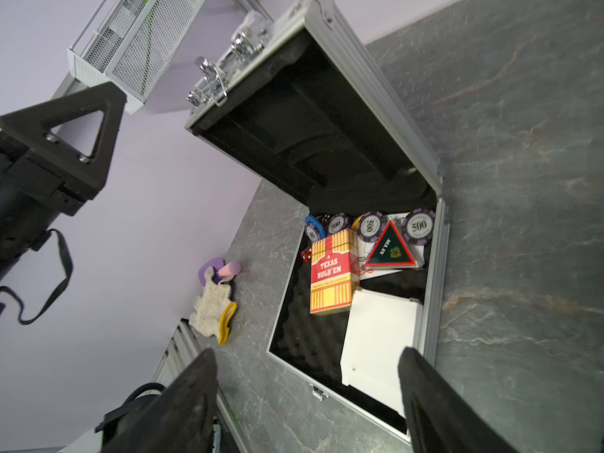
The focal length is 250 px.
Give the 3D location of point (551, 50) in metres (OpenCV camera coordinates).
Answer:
(0.272, -0.179, 0.267)

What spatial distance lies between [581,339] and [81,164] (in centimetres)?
37.6

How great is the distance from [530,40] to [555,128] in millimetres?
128

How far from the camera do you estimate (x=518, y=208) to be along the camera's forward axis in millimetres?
235

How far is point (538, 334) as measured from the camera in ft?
0.639

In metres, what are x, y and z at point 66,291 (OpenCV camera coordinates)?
(-0.465, 0.120, 0.511)

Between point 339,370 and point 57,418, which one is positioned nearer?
point 339,370

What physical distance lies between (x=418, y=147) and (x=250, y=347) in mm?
374

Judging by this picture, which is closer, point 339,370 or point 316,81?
point 316,81

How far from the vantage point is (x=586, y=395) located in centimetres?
16.9

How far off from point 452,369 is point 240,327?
0.349 metres

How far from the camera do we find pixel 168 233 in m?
0.597

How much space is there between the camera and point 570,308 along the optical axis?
0.617 ft

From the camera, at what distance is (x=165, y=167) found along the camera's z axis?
0.575 m

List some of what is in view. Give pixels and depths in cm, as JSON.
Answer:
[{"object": "white box", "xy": [380, 336], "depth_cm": 23.6}, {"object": "green triangular plaque", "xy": [392, 251], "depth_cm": 27.6}, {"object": "purple chips", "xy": [418, 225], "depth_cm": 27.2}]

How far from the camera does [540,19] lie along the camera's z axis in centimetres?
28.8

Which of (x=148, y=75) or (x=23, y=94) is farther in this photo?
(x=23, y=94)

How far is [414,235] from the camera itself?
0.271 meters
